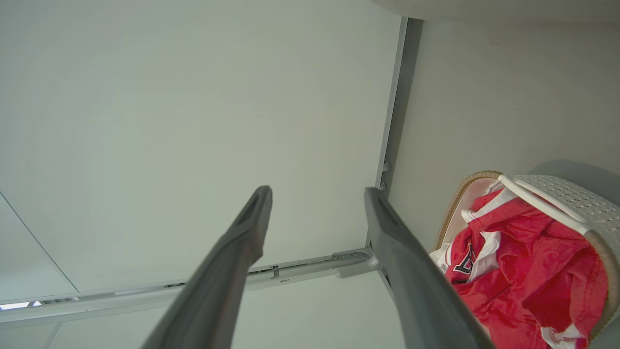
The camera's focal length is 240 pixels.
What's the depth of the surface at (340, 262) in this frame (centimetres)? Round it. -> 104cm
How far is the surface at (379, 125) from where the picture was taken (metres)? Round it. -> 0.79m
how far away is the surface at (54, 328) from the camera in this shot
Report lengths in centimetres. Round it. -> 76cm
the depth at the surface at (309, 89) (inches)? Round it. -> 27in
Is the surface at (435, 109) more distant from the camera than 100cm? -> No
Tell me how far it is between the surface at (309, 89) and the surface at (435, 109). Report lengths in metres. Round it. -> 0.37m
